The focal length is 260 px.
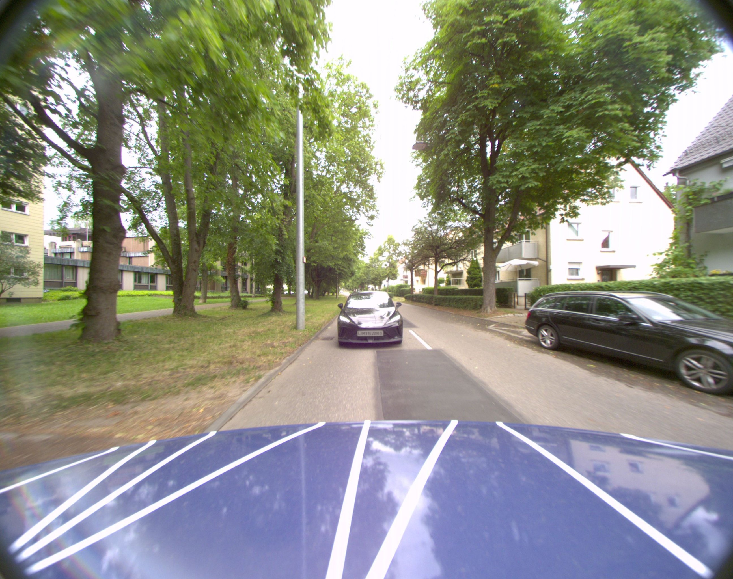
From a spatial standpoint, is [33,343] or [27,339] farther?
[27,339]

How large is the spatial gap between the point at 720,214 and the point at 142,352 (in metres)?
19.4

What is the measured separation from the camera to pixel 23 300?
20.7m

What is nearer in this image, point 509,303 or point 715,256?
point 715,256

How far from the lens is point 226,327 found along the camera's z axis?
1078cm

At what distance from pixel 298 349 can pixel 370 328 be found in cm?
199

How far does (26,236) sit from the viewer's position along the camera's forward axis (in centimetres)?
2097

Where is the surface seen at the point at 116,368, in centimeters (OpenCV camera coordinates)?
(-491, 148, 502)

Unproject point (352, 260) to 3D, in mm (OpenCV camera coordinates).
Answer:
(-2343, -4946, 40029)

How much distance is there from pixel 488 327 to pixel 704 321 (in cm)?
671

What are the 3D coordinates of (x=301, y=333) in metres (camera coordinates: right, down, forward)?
(-2.30, 1.41, 8.88)

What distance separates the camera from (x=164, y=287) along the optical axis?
3745 centimetres

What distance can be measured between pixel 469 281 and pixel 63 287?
4297cm

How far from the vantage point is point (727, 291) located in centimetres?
512

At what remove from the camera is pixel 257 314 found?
16422 mm

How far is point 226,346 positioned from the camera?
6.90m

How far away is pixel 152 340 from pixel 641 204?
30.6 metres

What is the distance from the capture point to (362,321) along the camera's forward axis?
7.53 m

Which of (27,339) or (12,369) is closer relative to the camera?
(12,369)

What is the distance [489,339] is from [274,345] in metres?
6.76

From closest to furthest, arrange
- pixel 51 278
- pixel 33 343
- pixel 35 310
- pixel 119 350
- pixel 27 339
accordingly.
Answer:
pixel 119 350
pixel 33 343
pixel 27 339
pixel 35 310
pixel 51 278

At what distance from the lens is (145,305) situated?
21.0m

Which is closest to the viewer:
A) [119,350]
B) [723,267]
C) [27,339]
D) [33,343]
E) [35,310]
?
[119,350]
